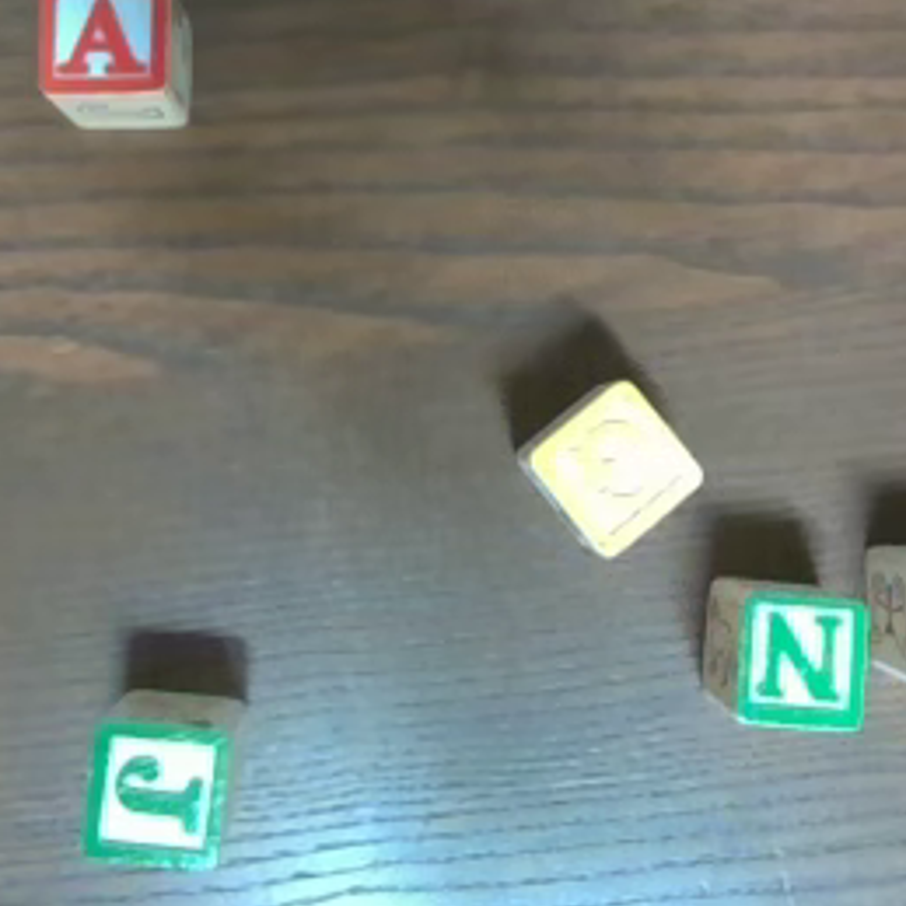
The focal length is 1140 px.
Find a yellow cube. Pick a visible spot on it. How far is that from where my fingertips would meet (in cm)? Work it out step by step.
Where the fingertips would meet: pixel (441, 714), depth ≈ 9.5 cm
Yellow cube: pixel (610, 466), depth ≈ 26.0 cm
Ahead = object depth - fingertip depth = 26.0 - 9.5 = 16.5 cm
Right of the fingertips ≈ 3.7 cm
Down from the fingertips ≈ 0.2 cm
Straight-line distance = √(ahead² + right² + down²) = √(16.5² + 3.7² + 0.2²) = 16.9 cm
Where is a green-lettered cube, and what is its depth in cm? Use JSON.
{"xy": [159, 792], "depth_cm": 24.7}
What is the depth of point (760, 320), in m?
0.297
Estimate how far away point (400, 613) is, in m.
0.284
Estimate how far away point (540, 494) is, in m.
0.289
